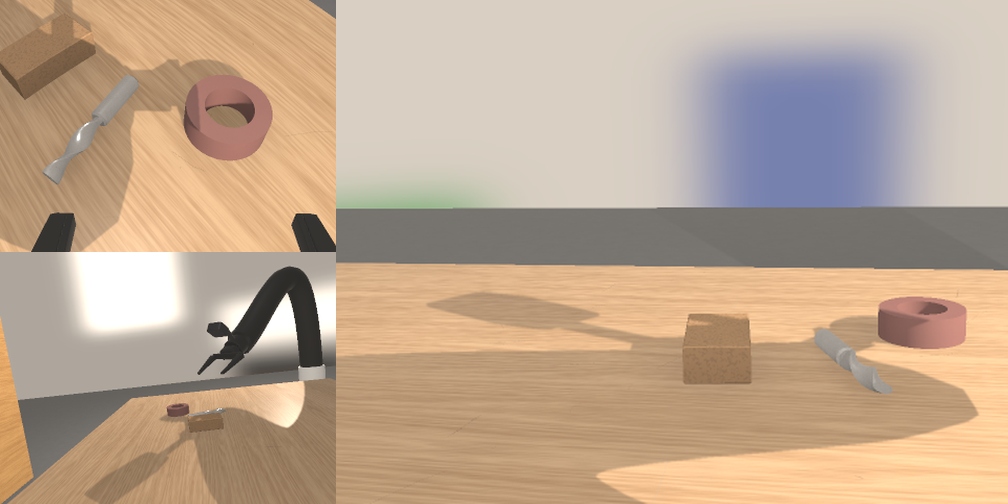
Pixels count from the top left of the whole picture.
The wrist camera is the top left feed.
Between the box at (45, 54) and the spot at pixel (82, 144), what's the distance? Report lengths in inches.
3.0
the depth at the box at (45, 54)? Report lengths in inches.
9.0
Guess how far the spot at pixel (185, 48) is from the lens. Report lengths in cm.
26.8
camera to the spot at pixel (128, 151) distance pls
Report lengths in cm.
21.0
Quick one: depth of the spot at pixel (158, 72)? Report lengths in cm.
25.1
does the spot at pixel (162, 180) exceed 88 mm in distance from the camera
Yes.
